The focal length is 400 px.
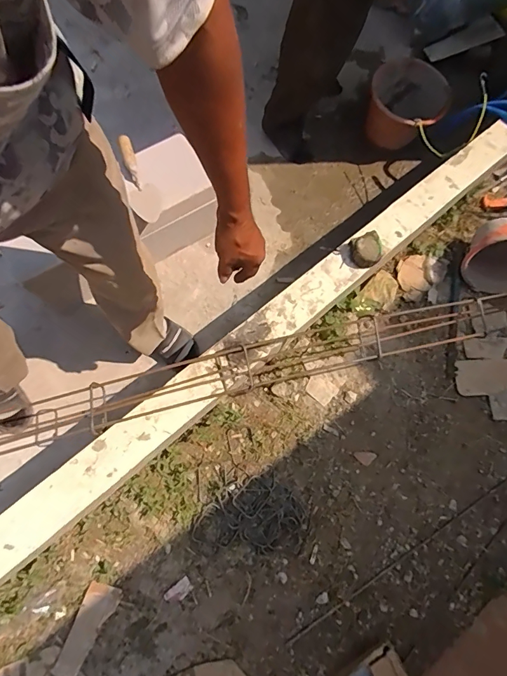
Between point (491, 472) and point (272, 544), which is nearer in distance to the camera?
point (272, 544)

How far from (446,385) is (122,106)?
4.999ft

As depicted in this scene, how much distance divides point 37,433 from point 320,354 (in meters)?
0.876

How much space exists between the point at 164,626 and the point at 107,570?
0.200 m

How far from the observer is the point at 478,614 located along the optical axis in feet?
3.474

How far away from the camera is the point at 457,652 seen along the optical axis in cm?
101.1

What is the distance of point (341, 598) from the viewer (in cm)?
104.4

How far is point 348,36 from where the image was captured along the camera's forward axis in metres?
1.052

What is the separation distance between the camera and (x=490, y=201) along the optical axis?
1440 millimetres

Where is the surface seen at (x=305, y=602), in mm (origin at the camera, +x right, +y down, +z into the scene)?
(135, 691, 1038)

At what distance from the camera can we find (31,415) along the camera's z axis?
3.812 feet

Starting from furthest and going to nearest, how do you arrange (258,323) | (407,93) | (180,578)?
(407,93)
(180,578)
(258,323)

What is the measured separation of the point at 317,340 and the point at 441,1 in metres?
1.423

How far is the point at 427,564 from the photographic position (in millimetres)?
1094

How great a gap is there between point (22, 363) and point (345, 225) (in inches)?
43.92

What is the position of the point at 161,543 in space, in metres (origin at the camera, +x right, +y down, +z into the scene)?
(-0.244, 0.543, 1.051)

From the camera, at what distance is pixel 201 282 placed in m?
1.341

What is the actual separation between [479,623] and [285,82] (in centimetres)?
165.7

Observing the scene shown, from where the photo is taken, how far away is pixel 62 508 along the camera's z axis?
77.8 cm

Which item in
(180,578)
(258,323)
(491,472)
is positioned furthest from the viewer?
(491,472)

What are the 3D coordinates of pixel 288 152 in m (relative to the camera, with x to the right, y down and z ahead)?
(0.134, -0.707, 1.513)

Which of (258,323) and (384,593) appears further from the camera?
(384,593)
